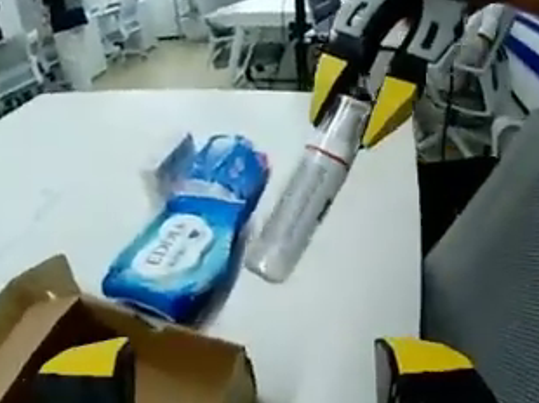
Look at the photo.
**How long is the bottle seen at [320, 174]?**
0.119 metres.

**Camera-wise, the box seen at [197, 391] or the bottle seen at [320, 174], which is closer?**
The bottle.

**What's the range from the camera to the blue wipes pack seen at [166, 275]?**
0.358 metres.

**Looking at the bottle seen at [320, 174], how wide is it?**
0.027 metres.

